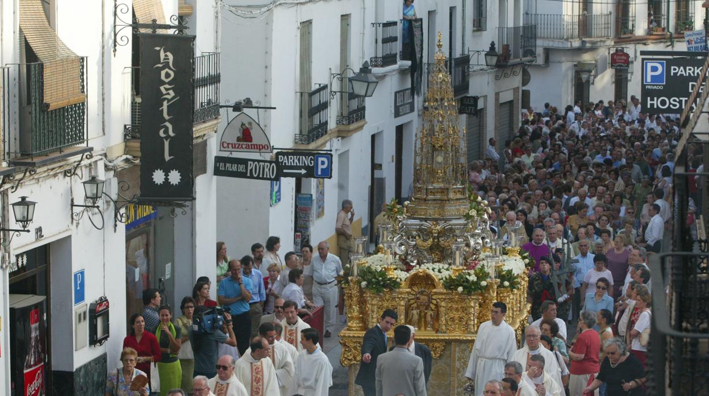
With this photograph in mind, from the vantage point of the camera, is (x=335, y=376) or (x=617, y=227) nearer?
(x=335, y=376)

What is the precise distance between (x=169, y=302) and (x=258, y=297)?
1.18m

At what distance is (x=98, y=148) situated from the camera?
15172 millimetres

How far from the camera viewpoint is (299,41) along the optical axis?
2253cm

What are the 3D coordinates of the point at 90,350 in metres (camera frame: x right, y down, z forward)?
(-2.73, 1.58, 14.99)

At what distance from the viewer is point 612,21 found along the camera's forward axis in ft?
161

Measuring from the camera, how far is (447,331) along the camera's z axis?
15.5 m

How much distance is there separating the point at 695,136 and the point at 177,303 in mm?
6701

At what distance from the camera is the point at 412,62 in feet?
102

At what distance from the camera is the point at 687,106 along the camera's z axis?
16.0 metres

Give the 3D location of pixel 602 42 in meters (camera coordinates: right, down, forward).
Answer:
(8.14, -5.10, 47.56)

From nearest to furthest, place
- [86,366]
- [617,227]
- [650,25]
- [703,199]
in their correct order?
[703,199] < [86,366] < [617,227] < [650,25]

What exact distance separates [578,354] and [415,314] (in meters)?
1.97

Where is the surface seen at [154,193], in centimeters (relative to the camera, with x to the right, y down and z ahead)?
(-214, -5, 1555)

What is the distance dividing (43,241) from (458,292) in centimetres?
439

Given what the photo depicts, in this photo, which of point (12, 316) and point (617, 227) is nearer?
point (12, 316)

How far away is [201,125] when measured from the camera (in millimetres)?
17750

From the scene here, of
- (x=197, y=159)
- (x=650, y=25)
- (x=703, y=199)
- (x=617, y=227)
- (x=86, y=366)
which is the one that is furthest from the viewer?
(x=650, y=25)

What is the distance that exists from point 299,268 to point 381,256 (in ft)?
9.81

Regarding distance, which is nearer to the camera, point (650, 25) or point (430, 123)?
point (430, 123)

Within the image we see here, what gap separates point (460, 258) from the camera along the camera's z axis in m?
15.8

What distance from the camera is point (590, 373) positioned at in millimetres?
14453

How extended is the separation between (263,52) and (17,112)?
313 inches
